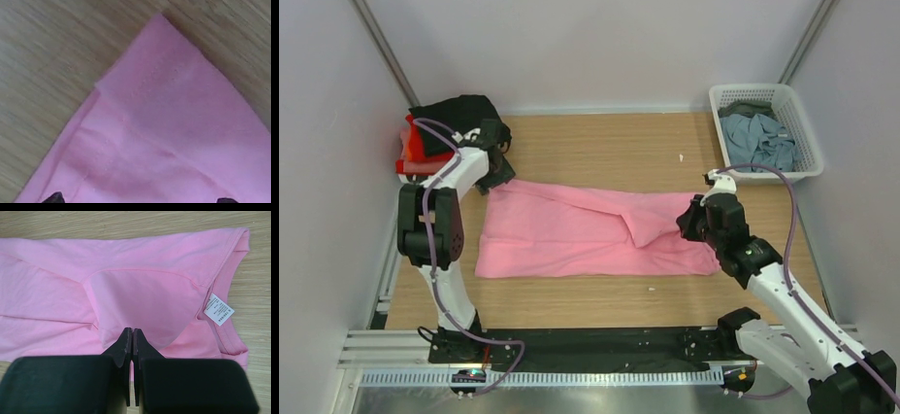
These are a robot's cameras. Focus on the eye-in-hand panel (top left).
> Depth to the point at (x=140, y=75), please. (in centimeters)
Looks like 18.4 centimeters.
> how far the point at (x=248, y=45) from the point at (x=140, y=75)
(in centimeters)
Best guess: 4.9 centimeters.
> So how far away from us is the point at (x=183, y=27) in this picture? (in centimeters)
Maybe 18.0 centimeters.
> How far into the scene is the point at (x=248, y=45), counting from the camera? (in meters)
Estimated at 0.181 meters.
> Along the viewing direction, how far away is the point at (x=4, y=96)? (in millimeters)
Around 187 millimeters.
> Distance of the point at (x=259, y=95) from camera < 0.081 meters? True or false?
False.
